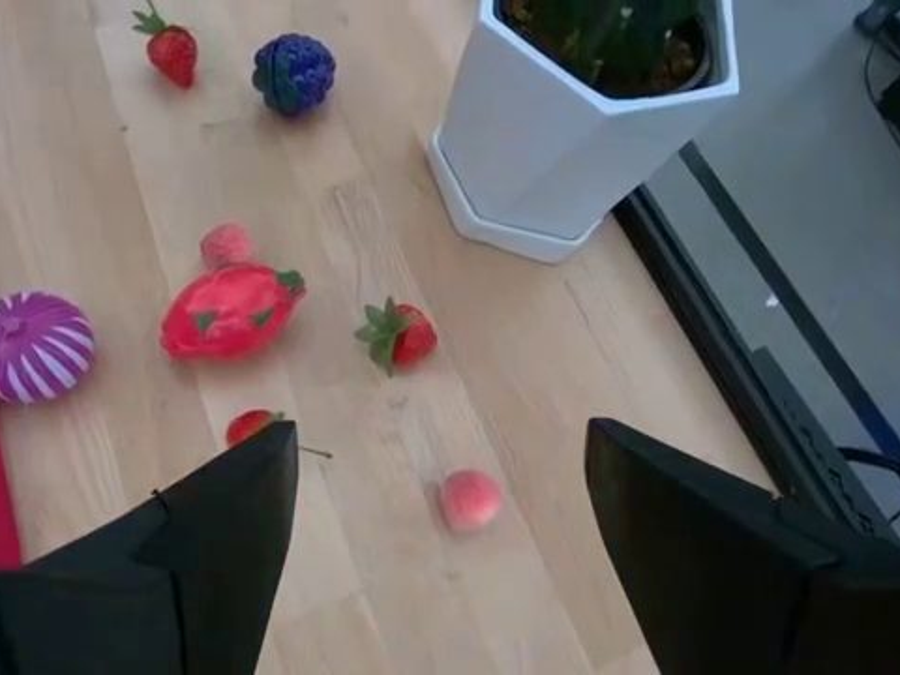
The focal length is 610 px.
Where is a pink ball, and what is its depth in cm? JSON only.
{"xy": [473, 499], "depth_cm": 30.2}
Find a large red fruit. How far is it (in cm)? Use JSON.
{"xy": [235, 306], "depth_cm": 29.8}
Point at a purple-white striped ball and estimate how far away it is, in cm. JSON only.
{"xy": [27, 340], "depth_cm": 27.5}
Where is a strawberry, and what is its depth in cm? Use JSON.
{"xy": [398, 330], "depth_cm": 32.8}
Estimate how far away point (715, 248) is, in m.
1.573
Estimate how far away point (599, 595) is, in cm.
31.4
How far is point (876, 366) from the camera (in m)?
1.505
